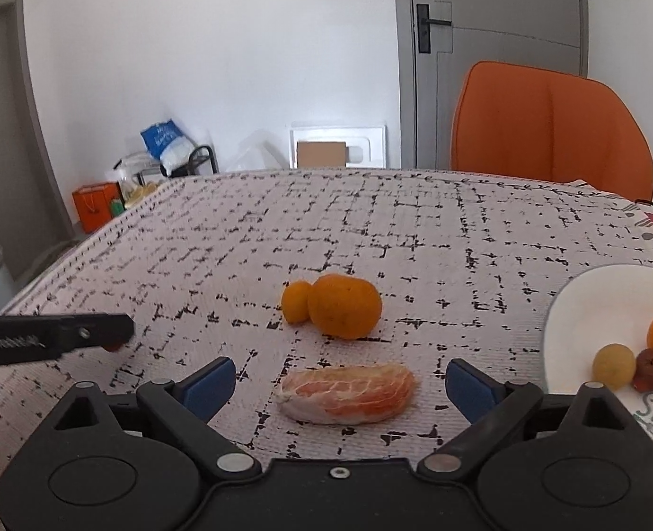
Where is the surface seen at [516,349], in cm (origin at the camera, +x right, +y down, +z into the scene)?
(11.1, 4.9, 18.3)

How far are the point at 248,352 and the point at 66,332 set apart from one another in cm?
11.0

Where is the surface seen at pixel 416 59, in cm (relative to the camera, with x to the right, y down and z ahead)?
(38.3, -90.3, 132.0)

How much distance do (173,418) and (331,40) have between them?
167.5cm

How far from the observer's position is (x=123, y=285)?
274mm

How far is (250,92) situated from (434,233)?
162.0cm

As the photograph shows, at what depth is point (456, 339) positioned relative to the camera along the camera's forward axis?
0.643ft

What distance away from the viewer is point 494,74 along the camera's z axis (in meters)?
0.552

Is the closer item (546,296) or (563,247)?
(546,296)

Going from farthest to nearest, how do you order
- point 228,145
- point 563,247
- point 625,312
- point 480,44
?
point 228,145, point 480,44, point 563,247, point 625,312

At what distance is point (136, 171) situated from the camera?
1787 mm

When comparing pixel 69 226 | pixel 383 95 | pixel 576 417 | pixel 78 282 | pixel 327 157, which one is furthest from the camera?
pixel 69 226

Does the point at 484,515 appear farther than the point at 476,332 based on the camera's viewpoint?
No

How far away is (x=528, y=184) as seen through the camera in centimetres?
38.1

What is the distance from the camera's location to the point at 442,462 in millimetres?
55

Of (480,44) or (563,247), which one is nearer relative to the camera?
(563,247)

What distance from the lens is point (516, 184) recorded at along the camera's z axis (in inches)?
15.05

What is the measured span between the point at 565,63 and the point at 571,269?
5.031ft

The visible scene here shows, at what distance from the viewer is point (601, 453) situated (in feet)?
0.149

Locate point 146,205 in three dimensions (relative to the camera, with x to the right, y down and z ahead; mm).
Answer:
(-249, -84, 440)

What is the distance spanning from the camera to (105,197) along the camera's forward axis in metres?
1.961

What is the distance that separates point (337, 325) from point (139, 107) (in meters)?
2.165

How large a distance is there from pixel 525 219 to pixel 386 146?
1392mm
